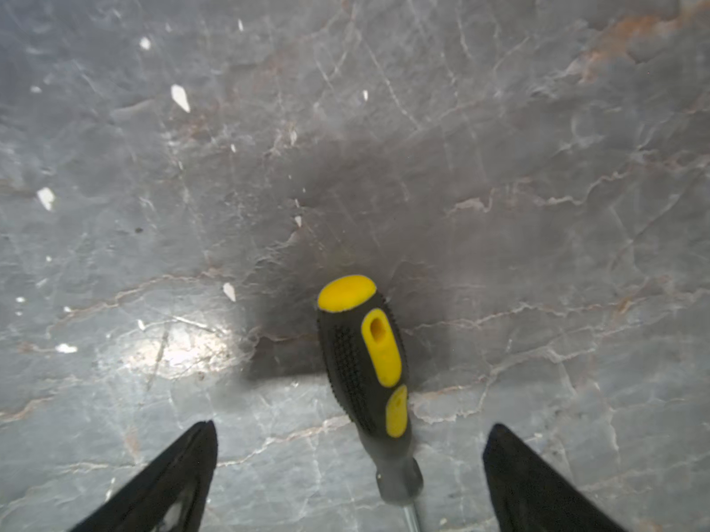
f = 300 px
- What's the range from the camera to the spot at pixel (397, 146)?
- 9.3 cm
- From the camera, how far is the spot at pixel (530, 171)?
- 9.8 cm
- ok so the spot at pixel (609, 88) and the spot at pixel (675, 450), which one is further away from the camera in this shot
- the spot at pixel (675, 450)
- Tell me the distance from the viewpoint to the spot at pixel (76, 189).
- 9.0 cm
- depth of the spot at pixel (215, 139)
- 8.9 cm
